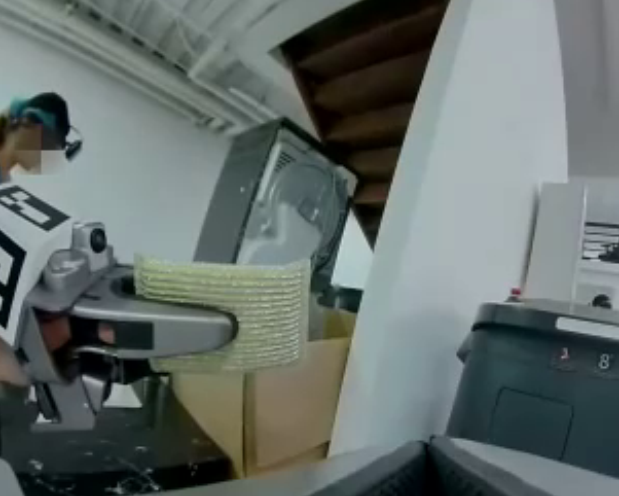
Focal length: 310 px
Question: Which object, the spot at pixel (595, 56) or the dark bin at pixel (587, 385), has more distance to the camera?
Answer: spot at pixel (595, 56)

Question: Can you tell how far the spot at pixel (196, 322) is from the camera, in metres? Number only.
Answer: 0.21

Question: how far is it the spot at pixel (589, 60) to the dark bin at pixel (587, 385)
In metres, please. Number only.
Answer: 4.50

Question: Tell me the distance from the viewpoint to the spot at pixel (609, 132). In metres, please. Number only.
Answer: 3.17

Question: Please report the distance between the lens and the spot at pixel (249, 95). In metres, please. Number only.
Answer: 2.79

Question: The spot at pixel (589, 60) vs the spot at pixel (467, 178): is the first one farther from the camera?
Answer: yes

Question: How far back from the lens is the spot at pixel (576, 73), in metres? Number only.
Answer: 2.85

